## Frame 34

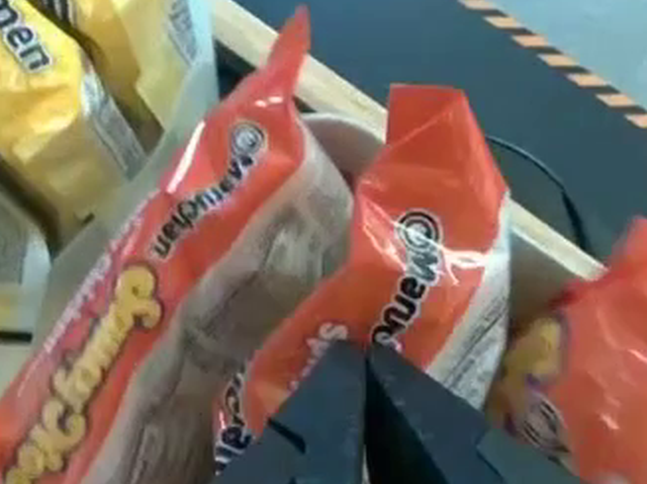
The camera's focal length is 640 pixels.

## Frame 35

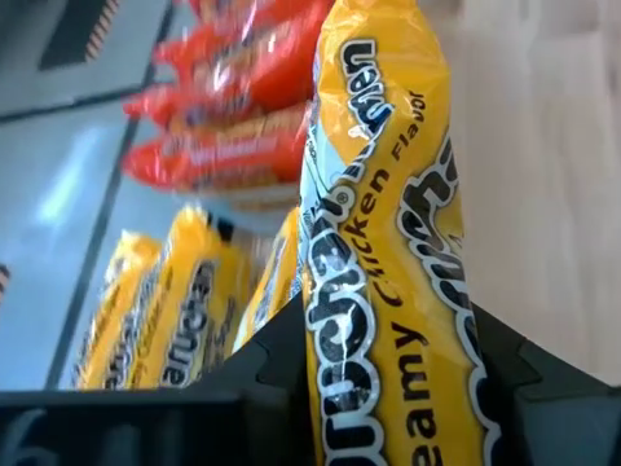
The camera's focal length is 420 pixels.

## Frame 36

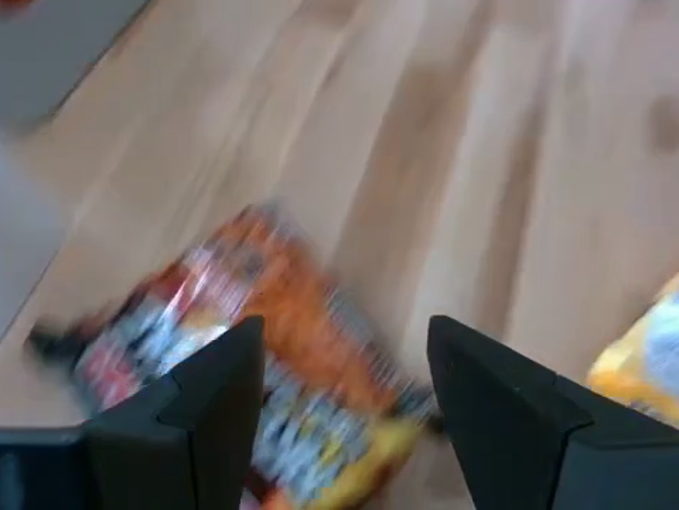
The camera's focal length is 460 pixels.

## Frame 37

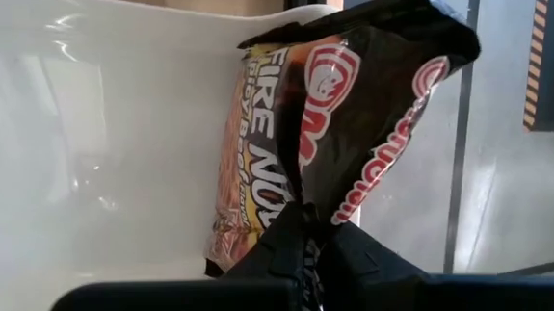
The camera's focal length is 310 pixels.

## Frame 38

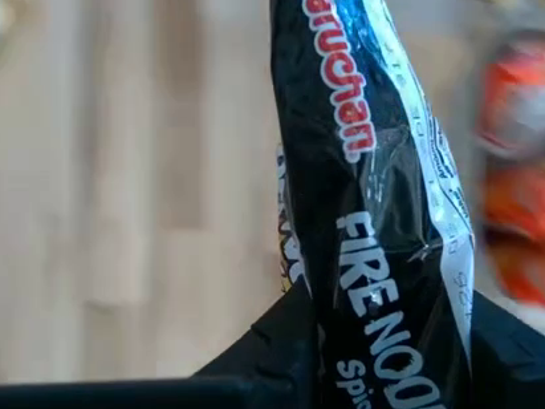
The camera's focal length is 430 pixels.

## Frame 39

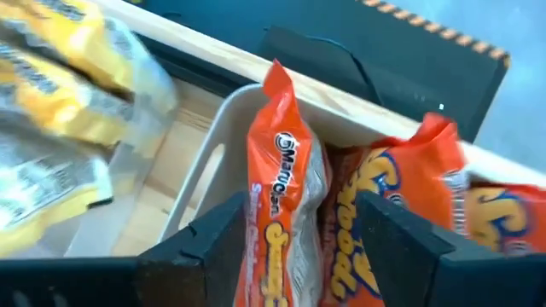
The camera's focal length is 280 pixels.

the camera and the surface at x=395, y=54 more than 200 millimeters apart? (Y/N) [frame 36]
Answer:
Y.
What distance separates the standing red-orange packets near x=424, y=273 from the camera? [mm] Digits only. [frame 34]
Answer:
108
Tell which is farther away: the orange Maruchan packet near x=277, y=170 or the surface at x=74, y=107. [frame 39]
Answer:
surface at x=74, y=107
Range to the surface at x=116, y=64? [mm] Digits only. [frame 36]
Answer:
292
